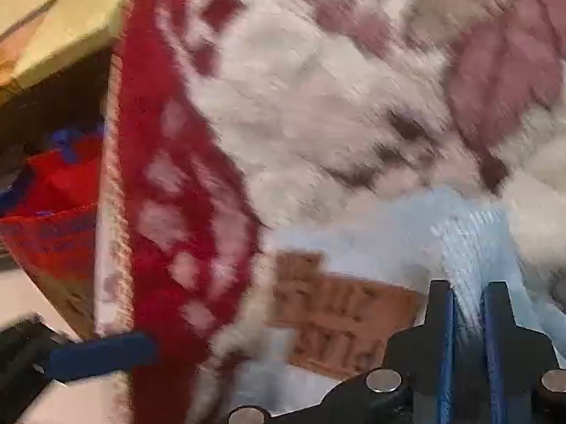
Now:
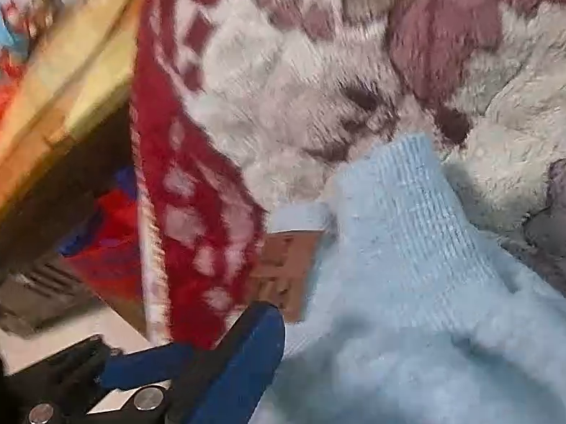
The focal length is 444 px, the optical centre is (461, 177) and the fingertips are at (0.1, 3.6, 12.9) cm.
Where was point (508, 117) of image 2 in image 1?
[547, 175]
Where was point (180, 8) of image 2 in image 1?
out of view
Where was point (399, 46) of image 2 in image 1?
[460, 84]
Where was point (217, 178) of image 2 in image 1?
[214, 180]
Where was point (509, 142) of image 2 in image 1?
[544, 200]
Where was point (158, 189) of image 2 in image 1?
[136, 177]
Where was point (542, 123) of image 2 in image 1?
out of view
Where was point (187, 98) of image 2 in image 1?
[192, 81]
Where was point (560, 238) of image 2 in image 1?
out of view
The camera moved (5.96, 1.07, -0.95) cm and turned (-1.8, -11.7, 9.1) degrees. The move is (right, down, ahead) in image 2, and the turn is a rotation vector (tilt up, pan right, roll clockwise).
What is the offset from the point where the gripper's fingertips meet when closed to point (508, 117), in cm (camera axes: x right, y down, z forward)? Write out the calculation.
In image 1: (547, 175)
Lens distortion: small
Without the rotation = (547, 175) rotated by (1.8, 11.7, -9.1) degrees = (643, 139)
Disparity in x = 643 - 508 = 135 px
Pixels from centre = 643 - 461 = 182 px
Depth = (focal length · move right - pixels from centre · move ahead) / disparity = (444 · 5.96 - 182 · (-0.95)) / 135 = (2646.24 - (-172.9)) / 135 = 2819.14 / 135 = 20.9 cm
Right of the camera = (x - centre x) · depth / focal length = (508 - 461) · 20.9 / 444 = 2.2 cm
Down from the camera = (y - centre y) · depth / focal length = (117 - 177) · 20.9 / 444 = -2.8 cm
Offset = (right, down, depth) - fingertips = (2.2, -2.8, 20.9) - (0.1, 3.6, 12.9) = (2.1, -6.4, 8.0) cm
Between the fingers? no
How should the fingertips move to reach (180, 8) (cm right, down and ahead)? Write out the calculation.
In image 1: out of view, so can't triangulate
Estimated depth ≈ 22.1 cm
Right of the camera ≈ -17.5 cm
Down from the camera ≈ -10.5 cm
Offset = (right, down, depth) - fingertips = (-17.5, -10.5, 22.1) - (0.1, 3.6, 12.9) = (-17.6, -14.1, 9.2) cm
Between the fingers? no
